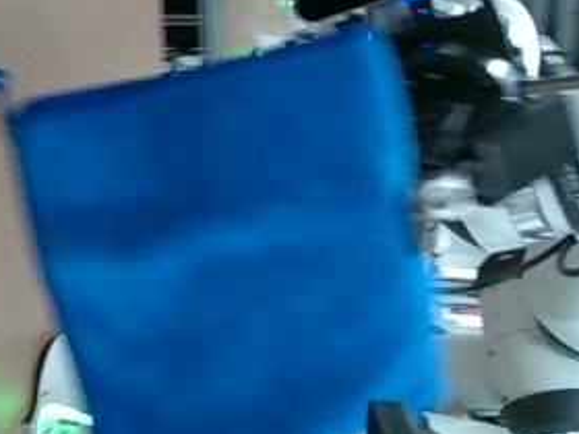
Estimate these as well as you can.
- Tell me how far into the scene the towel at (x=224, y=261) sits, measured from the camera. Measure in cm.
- 24.7 cm
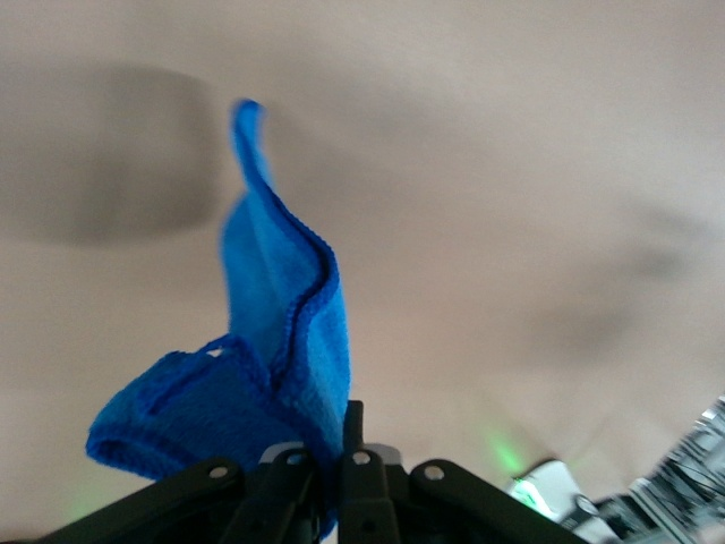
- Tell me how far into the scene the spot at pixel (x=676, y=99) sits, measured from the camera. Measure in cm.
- 57.0 cm
